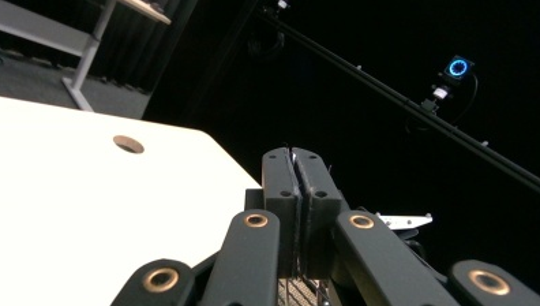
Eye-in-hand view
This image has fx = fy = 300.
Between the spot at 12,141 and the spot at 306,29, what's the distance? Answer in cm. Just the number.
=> 138.3
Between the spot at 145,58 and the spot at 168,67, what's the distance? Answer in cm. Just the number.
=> 105.7
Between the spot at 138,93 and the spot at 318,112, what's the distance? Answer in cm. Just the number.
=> 177.8
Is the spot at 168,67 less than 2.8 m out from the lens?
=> yes
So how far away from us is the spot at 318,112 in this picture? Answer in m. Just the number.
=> 1.440
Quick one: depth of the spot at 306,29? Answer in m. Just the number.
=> 1.477
